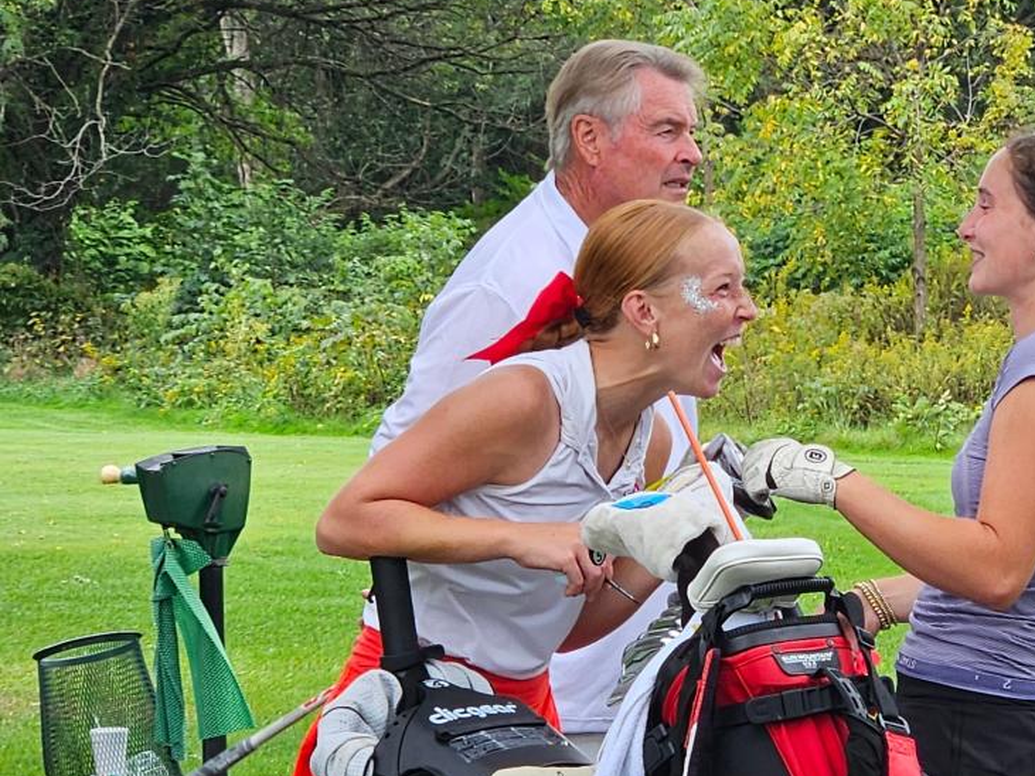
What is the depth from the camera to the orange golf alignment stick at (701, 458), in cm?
573.8
